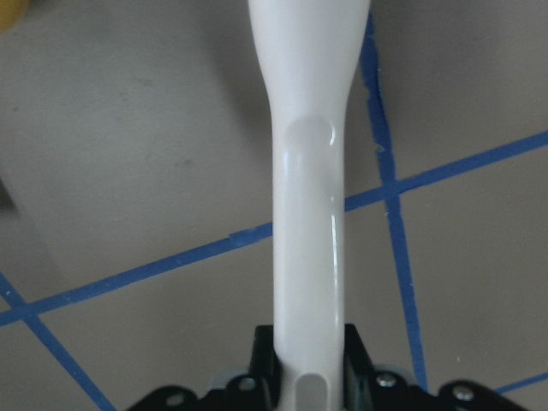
[INFO] est. distance point <145, 150> to point <414, 36> (meters): 0.148
[INFO] point <423, 44> range from camera (meters): 0.198
[INFO] point <235, 397> z-depth (meters): 0.107
[INFO] d(point <513, 381>, point <438, 96>) (meters): 0.271
[INFO] nearest to cam (point <414, 36>|point <513, 381>): point <414, 36>
